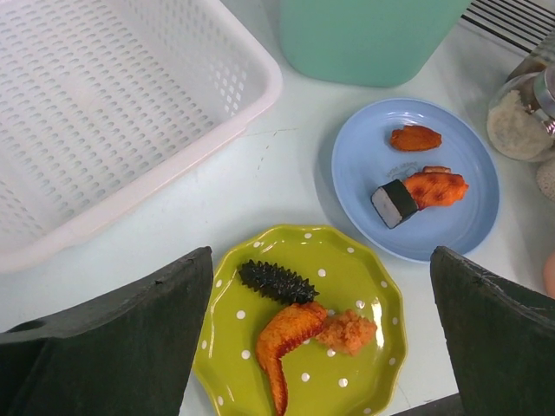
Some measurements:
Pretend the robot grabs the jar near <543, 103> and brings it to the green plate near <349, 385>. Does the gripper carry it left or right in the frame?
Left.

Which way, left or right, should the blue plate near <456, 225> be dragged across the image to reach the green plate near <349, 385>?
Left.

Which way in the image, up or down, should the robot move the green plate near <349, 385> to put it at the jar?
Up.

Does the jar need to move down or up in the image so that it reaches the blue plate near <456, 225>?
Down.

